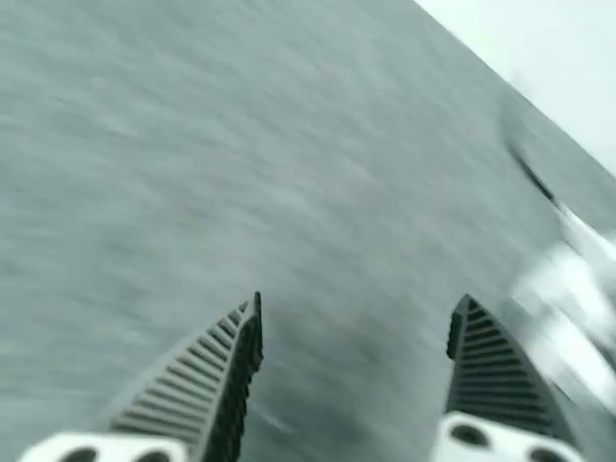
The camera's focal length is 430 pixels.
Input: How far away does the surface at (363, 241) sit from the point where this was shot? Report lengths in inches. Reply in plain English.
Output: The distance between the lens and the surface at (363, 241) is 10.4 inches.
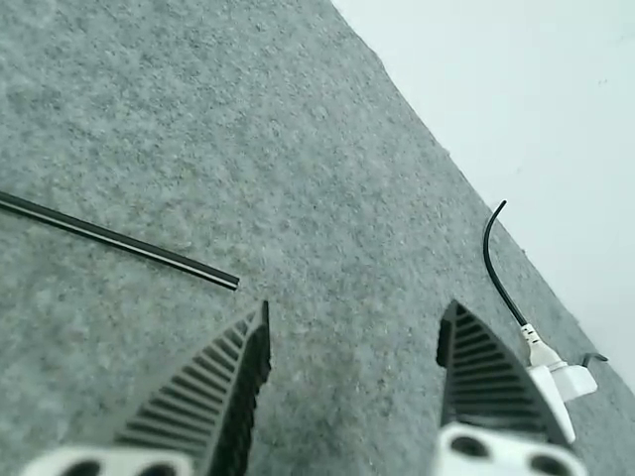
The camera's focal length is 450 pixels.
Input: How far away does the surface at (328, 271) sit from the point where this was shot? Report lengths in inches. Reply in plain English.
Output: The distance between the lens and the surface at (328, 271) is 9.7 inches.
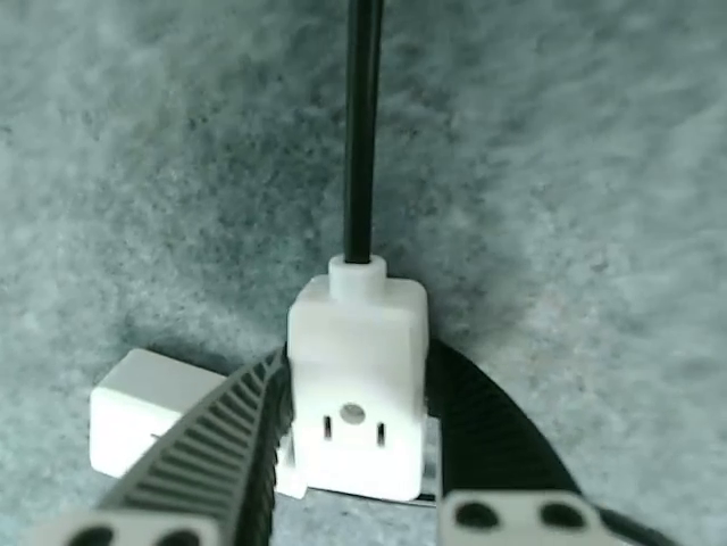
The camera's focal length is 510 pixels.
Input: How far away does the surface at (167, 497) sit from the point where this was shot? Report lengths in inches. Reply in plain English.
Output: The distance between the lens and the surface at (167, 497) is 3.2 inches.
